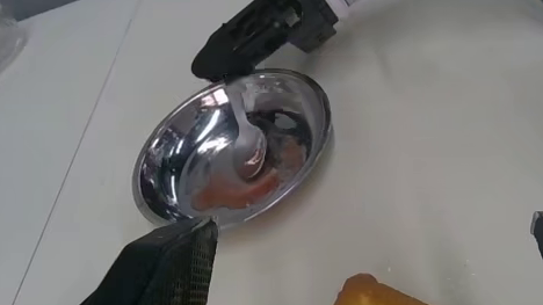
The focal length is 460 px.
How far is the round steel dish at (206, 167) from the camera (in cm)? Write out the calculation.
Physical span ~ 13.8 cm
Endpoints: (142, 211), (321, 91)
Apparent span = sqrt((321 - 142)**2 + (211 - 91)**2) = 216 px
Distance = focal length * physical span / apparent span = 460 * 13.8 / 216 = 29.4 cm
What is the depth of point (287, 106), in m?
0.321
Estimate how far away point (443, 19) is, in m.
0.350
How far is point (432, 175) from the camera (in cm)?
26.2
